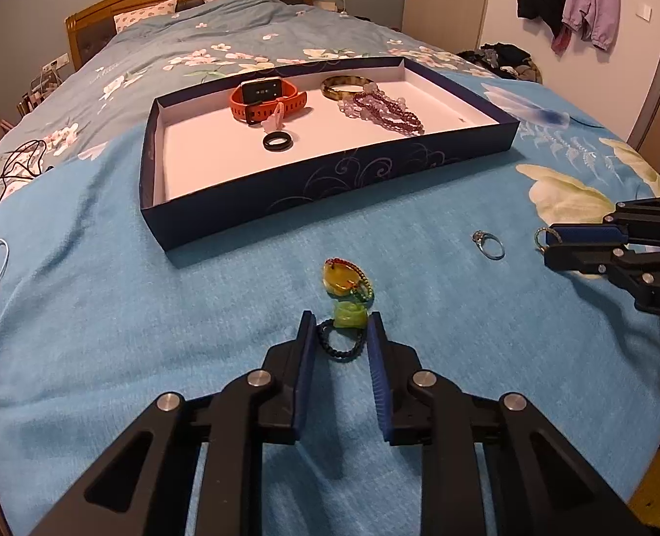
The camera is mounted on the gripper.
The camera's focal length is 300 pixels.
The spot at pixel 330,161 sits 160mm from the camera.
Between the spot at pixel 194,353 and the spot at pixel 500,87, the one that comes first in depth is the spot at pixel 194,353.
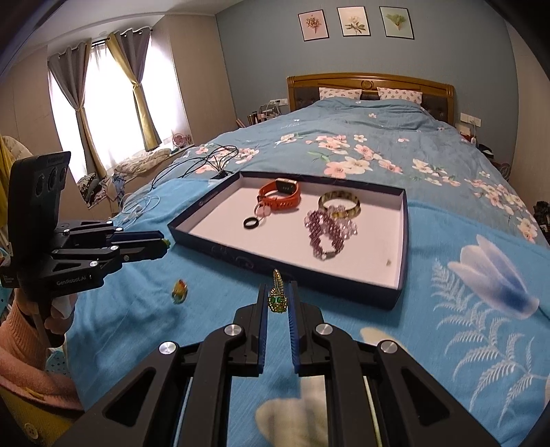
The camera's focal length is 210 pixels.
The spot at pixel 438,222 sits 231mm from the camera.
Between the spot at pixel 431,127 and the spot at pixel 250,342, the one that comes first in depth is the spot at pixel 250,342.
